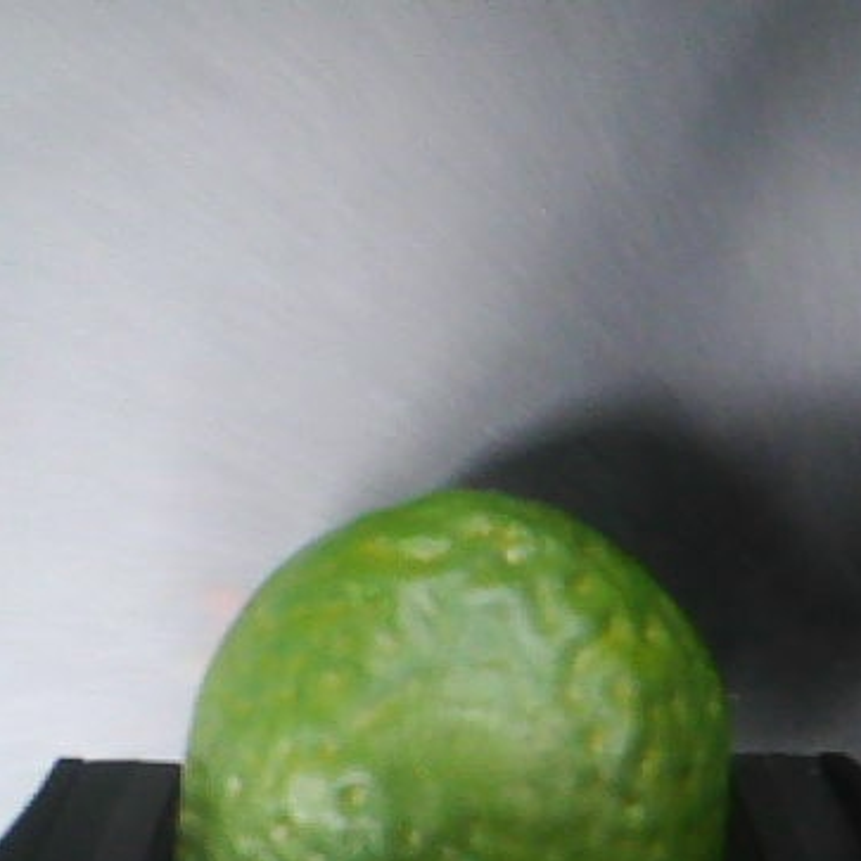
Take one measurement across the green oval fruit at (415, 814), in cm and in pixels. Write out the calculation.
Real size: about 4.7 cm
Edge pixels: (183, 814), (722, 814)
Size in pixels = 722 - 183 = 539 px
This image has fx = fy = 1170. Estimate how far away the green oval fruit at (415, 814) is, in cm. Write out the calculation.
Distance from the camera = focal length * real size / size in pixels = 1170 * 4.7 / 539 = 10.2 cm
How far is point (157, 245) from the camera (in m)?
0.134
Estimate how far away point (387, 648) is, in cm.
9.8
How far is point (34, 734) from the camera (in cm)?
15.9
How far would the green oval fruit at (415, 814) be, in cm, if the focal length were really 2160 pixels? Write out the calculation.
Distance from the camera = focal length * real size / size in pixels = 2160 * 4.7 / 539 = 18.8 cm
